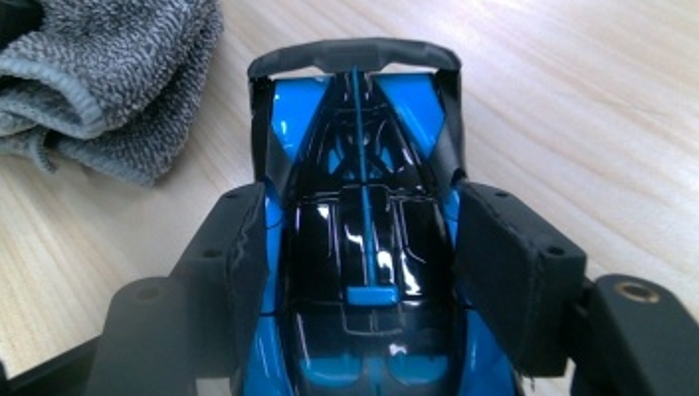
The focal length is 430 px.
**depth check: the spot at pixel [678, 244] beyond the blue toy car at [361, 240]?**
yes

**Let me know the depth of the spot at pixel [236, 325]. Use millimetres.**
69

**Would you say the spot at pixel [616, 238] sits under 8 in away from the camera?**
yes

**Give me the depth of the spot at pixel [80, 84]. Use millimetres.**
110

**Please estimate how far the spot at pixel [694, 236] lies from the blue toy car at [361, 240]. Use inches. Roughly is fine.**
5

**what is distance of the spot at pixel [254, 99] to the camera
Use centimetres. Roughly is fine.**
12

